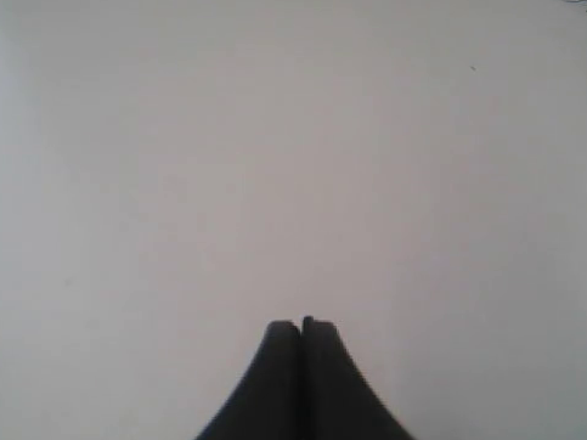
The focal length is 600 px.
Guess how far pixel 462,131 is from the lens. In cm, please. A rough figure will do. 35cm
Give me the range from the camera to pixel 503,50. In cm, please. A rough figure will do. 40cm
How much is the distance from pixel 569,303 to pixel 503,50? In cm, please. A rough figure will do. 21cm
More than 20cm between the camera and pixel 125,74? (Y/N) Y
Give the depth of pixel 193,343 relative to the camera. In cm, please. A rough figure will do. 25cm
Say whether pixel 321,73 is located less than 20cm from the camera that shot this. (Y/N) N
